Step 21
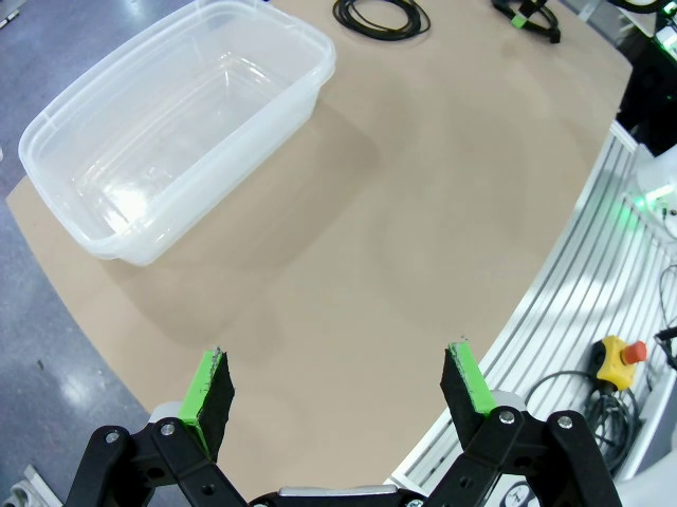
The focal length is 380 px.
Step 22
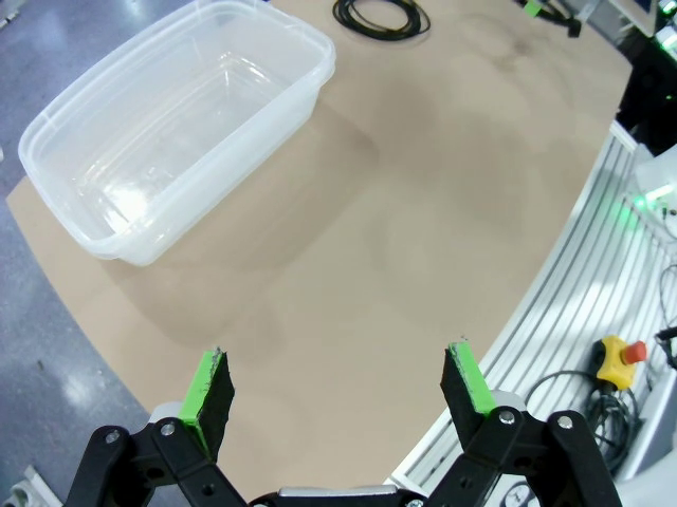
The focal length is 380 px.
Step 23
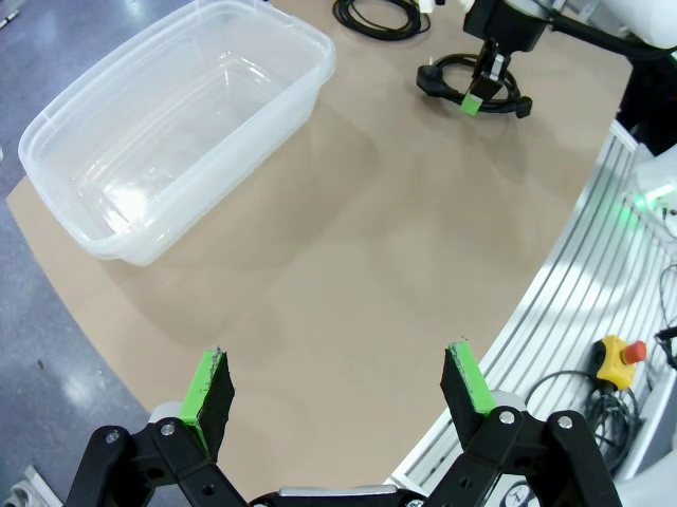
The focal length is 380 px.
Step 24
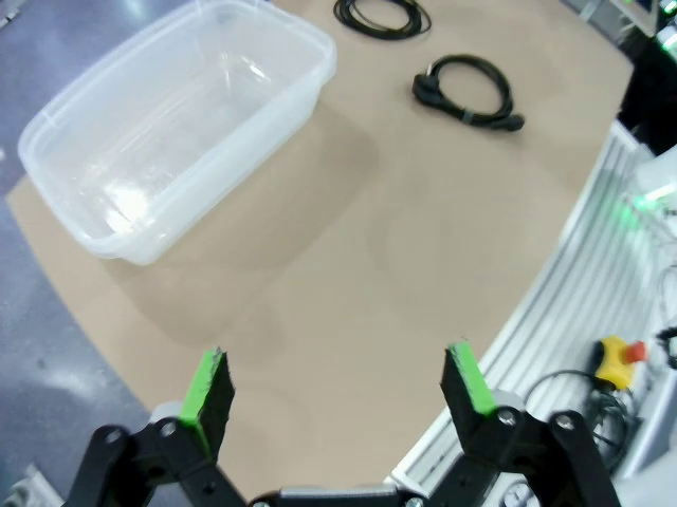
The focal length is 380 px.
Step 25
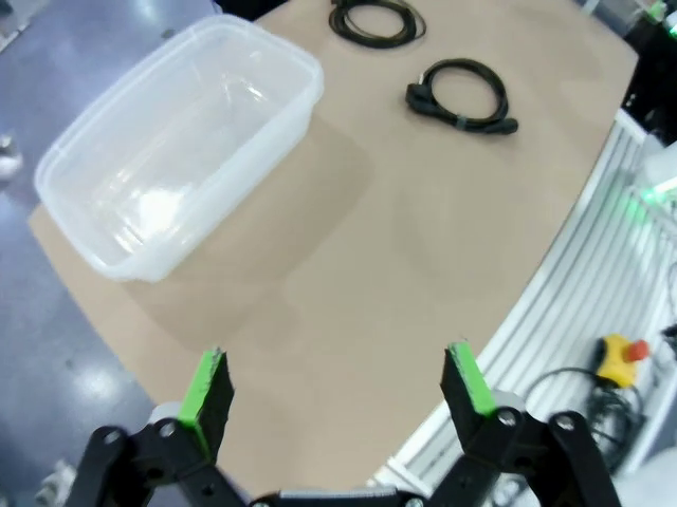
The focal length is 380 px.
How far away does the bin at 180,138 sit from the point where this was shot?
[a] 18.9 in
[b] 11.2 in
[a] 18.9 in

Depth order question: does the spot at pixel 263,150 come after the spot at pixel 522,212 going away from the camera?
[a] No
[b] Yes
[a] No

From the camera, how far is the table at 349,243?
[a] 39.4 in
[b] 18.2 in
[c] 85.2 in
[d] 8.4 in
[b] 18.2 in

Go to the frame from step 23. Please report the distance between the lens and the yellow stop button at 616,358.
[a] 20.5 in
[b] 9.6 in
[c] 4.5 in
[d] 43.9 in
[a] 20.5 in

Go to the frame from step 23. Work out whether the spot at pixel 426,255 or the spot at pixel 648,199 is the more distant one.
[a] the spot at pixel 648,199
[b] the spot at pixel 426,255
[a] the spot at pixel 648,199

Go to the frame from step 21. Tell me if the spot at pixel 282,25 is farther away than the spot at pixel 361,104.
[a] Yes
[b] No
[b] No

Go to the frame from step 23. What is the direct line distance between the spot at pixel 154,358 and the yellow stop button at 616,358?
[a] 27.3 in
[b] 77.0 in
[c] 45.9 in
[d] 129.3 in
[a] 27.3 in

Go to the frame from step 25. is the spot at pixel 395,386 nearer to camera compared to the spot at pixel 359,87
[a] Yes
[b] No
[a] Yes

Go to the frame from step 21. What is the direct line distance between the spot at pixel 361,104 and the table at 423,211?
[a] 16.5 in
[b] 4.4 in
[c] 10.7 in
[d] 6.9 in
[d] 6.9 in

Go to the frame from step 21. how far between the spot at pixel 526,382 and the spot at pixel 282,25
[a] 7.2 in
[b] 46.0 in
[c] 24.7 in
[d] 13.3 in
[c] 24.7 in

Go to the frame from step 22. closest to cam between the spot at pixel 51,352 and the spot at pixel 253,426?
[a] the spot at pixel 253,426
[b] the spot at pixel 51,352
[a] the spot at pixel 253,426

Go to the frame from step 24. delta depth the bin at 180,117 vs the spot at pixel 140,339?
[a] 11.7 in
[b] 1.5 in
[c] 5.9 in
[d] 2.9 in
[d] 2.9 in

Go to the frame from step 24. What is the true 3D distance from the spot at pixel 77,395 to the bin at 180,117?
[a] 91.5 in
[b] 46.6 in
[b] 46.6 in

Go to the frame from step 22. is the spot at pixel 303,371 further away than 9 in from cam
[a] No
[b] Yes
[b] Yes

